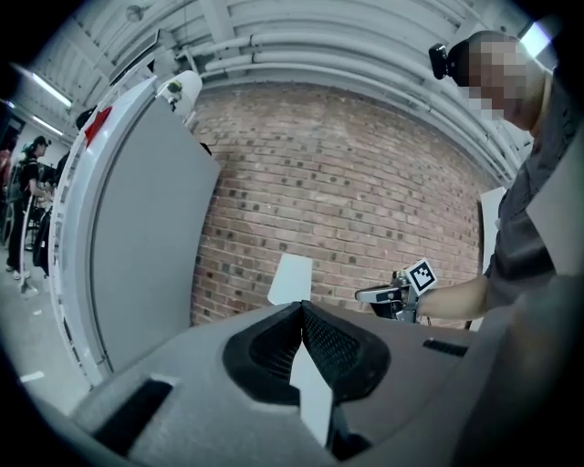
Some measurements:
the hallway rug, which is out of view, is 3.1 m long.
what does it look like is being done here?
someone seems to be using hand-held grippers to handle a flat, pale strip.
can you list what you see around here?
brick wall, grey panel, ceiling pipes, lights, people, a black and white square marker
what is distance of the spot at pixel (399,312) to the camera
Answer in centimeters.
Around 25.6 cm.
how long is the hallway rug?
the hallway rug is 3.1 m long.
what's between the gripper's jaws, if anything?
looks like a flat, whitish strip
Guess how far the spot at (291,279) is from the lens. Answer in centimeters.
The depth is 44.3 cm.
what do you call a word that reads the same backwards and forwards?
it's called a palindrome.
